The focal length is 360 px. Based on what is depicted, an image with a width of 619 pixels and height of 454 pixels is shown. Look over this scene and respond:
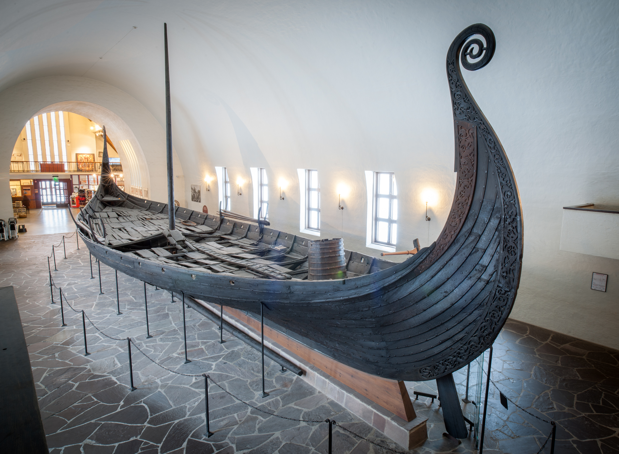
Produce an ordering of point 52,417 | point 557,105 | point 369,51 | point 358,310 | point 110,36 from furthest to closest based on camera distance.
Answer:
point 110,36, point 369,51, point 557,105, point 52,417, point 358,310

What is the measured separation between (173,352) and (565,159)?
6505mm

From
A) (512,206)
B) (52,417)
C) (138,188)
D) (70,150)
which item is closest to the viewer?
(512,206)

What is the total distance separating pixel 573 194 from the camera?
5328mm

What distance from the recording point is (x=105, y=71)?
44.4 feet

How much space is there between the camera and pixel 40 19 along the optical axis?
7.13m

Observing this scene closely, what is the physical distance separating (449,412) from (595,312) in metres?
3.75

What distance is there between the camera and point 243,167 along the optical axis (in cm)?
1290

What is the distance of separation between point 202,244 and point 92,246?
2.32 meters

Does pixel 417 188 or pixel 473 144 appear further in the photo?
pixel 417 188

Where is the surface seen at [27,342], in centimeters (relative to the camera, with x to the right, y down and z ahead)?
(-449, 183, 573)

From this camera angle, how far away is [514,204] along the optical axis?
257cm

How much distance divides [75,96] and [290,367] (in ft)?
48.5

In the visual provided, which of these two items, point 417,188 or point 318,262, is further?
point 417,188

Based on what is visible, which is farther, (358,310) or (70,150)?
(70,150)

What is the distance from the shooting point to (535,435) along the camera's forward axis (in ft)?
12.1

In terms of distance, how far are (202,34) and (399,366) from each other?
8832 mm

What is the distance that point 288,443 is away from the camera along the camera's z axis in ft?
11.7

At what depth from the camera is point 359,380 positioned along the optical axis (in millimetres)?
3967

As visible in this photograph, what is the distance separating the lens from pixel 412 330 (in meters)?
3.16

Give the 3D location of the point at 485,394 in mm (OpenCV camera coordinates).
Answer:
(1390, 1324, 2840)

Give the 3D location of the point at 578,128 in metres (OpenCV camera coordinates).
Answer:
(3.78, -1.39, 5.05)

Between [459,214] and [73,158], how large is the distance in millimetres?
32556
